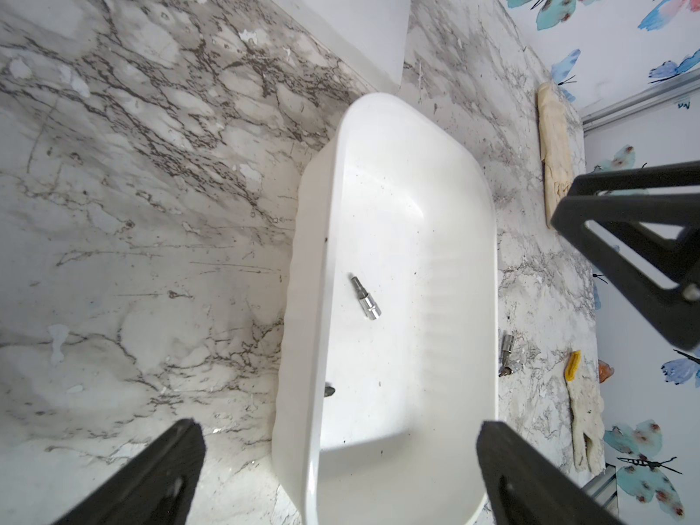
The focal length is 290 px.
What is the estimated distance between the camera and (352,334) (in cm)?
22.4

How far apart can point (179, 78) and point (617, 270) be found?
24.1 centimetres

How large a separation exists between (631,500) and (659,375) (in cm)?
23.9

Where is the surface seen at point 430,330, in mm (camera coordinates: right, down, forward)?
(68, 55, 255)

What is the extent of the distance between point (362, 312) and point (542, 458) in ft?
0.526

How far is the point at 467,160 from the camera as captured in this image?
219mm

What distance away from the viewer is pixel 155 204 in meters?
0.150

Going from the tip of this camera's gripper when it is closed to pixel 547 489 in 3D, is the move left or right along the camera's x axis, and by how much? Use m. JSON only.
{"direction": "right", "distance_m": 0.048}

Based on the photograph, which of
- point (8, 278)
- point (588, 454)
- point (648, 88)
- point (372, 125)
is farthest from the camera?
point (648, 88)

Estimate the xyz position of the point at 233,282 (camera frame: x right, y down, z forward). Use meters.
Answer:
(-0.069, 0.011, 0.171)

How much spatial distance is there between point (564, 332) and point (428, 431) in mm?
400

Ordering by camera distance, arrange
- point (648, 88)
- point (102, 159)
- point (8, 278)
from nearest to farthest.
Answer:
point (8, 278) → point (102, 159) → point (648, 88)

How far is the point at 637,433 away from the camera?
60.2 centimetres

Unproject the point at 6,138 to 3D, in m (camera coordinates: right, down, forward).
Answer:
(-0.144, -0.049, 0.118)

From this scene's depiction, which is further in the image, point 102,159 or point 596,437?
point 596,437

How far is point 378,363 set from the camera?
0.238m

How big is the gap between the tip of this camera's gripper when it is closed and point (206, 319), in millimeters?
103

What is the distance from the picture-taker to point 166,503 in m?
0.078

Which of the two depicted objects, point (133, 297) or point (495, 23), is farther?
point (495, 23)

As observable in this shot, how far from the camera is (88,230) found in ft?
0.431

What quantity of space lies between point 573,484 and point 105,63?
23.4cm

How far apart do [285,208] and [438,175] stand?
122mm

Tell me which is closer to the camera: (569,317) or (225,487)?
(225,487)

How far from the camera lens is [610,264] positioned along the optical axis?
0.460ft

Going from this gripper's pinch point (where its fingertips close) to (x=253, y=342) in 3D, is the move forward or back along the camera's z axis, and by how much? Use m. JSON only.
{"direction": "forward", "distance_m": 0.080}

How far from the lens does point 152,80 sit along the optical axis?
0.508ft

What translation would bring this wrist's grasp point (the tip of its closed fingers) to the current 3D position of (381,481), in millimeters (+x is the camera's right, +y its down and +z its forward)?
(26, 96, 116)
